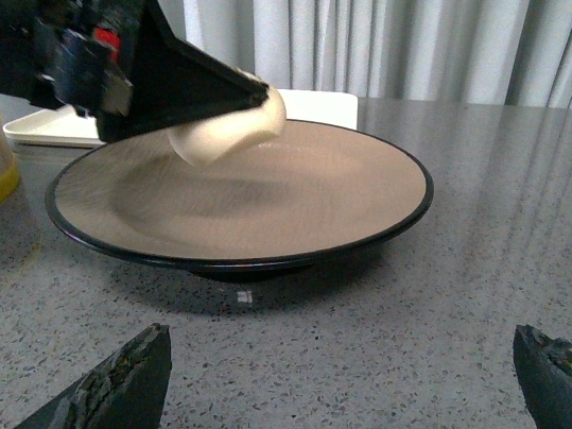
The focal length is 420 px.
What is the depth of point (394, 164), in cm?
28.4
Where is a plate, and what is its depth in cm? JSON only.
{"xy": [317, 193], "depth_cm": 29.5}
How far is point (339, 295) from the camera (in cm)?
23.5
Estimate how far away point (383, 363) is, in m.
0.19
